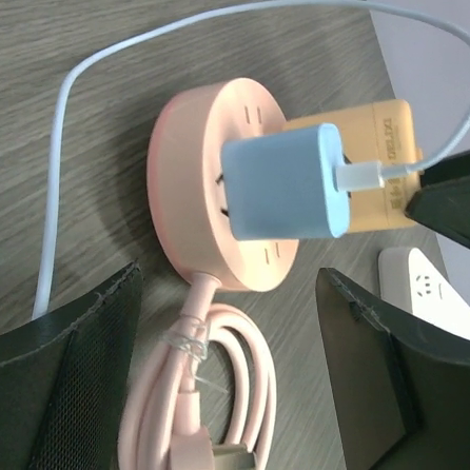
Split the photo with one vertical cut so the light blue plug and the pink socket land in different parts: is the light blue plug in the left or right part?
Right

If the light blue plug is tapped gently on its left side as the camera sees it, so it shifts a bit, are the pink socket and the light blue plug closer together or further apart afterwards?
Further apart

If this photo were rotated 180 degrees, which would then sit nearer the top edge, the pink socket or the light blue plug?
The light blue plug

